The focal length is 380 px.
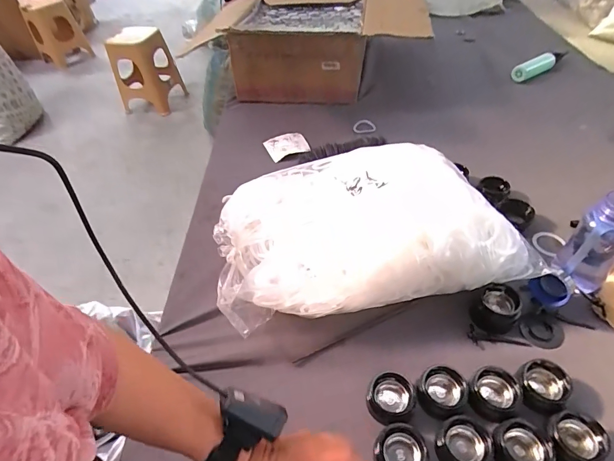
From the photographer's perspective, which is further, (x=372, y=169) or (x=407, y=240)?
(x=372, y=169)

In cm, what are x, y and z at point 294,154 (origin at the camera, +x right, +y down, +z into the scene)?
(-3.4, -20.0, 100.9)

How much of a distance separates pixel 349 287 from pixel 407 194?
0.17 metres

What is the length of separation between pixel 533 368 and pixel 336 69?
97.4 centimetres

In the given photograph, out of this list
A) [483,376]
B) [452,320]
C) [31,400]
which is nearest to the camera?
[31,400]

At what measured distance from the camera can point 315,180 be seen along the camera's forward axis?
2.377ft

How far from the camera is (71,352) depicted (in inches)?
11.34

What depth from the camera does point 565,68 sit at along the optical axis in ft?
4.10

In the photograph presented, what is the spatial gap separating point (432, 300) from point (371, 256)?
0.15 metres

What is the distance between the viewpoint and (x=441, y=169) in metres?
0.63

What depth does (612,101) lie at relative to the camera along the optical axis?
1.15 m

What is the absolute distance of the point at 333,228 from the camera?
59.5 cm

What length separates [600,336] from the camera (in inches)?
23.32

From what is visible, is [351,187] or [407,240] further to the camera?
[351,187]

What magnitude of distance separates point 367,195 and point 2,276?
468 millimetres

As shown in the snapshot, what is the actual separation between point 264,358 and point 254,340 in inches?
1.26

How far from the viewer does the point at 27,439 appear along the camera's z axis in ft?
0.67

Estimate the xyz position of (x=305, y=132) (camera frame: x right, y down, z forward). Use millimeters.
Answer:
(-6, -326, 1275)

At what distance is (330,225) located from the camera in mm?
597

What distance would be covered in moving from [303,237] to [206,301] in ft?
0.75

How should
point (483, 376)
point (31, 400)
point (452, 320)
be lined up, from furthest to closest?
1. point (452, 320)
2. point (483, 376)
3. point (31, 400)

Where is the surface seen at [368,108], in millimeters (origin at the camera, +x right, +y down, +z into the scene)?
(200, -394, 1235)

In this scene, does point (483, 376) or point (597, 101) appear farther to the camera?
point (597, 101)
